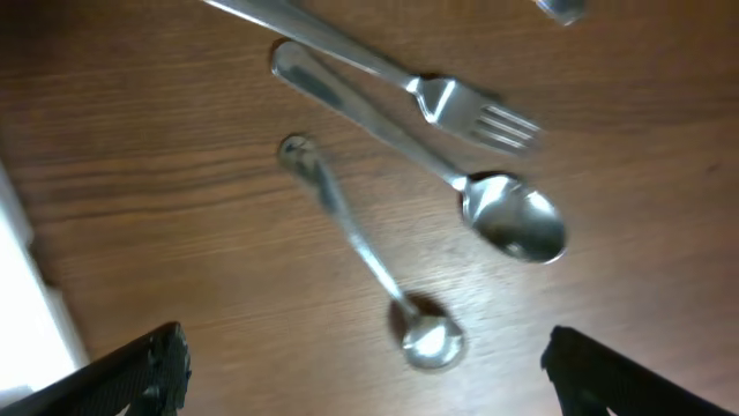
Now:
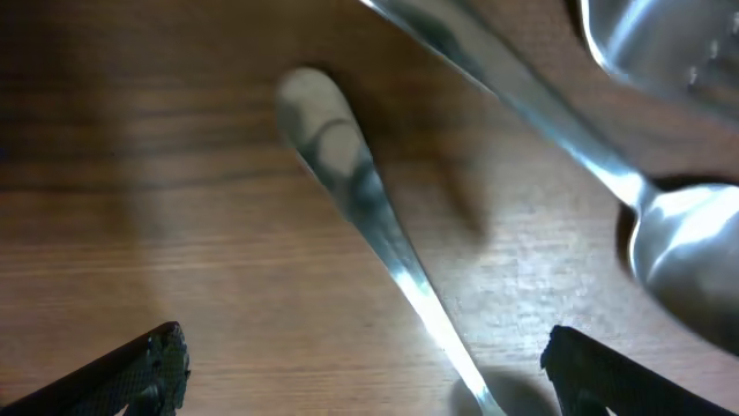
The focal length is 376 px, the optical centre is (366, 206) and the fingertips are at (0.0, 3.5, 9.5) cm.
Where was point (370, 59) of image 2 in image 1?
[326, 129]
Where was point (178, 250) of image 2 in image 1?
[224, 240]
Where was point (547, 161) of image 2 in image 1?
[417, 171]
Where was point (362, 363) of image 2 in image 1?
[335, 298]
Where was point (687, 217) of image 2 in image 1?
[484, 192]
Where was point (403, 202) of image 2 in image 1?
[348, 199]
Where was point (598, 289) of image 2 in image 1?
[456, 237]
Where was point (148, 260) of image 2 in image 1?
[205, 248]
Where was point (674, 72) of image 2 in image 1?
[464, 126]
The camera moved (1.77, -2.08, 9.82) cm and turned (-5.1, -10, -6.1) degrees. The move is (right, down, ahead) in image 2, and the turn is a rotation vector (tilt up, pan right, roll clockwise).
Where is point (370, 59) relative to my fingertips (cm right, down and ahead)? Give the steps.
Same point in image 1: (326, 129)
Lens distortion: small
Without the rotation = (326, 129) rotated by (5.1, 10, 6.1) degrees = (402, 93)
Disparity in y = 93 − 59 = 34 px
Pixels from centre = 93 − 206 = -113 px
Depth = (focal length × move down − pixels from centre × move ahead) / disparity = (376 × (-2.08) − (-113) × 9.82) / 34 = (-782.08 − (-1109.66)) / 34 = 327.58 / 34 = 9.6 cm
Right of the camera = (x − centre x) × depth / focal length = (370 − 366) × 9.6 / 376 = 0.1 cm
Down from the camera = (y − centre y) × depth / focal length = (59 − 206) × 9.6 / 376 = -3.8 cm
From the fingertips = (right, down, depth) − fingertips = (0.1, -3.8, 9.6) − (0.0, 3.5, 9.5) = (0.1, -7.3, 0.1) cm
Is that point where the fingertips would close? no
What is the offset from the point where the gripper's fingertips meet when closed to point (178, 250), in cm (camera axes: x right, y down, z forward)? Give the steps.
Same point in image 1: (224, 240)
Lens distortion: small
Without the rotation = (224, 240) rotated by (5.1, 10, 6.1) degrees = (294, 194)
Disparity in x = 294 − 178 = 116 px
Pixels from centre = 294 − 366 = -72 px
Depth = (focal length × move right − pixels from centre × move ahead) / disparity = (376 × 1.77 − (-72) × 9.82) / 116 = (665.52 − (-707.04)) / 116 = 1372.56 / 116 = 11.8 cm
Right of the camera = (x − centre x) × depth / focal length = (178 − 366) × 11.8 / 376 = -5.9 cm
Down from the camera = (y − centre y) × depth / focal length = (250 − 206) × 11.8 / 376 = 1.4 cm
From the fingertips = (right, down, depth) − fingertips = (-5.9, 1.4, 11.8) − (0.0, 3.5, 9.5) = (-5.9, -2.1, 2.3) cm
Is that point where the fingertips would close? no
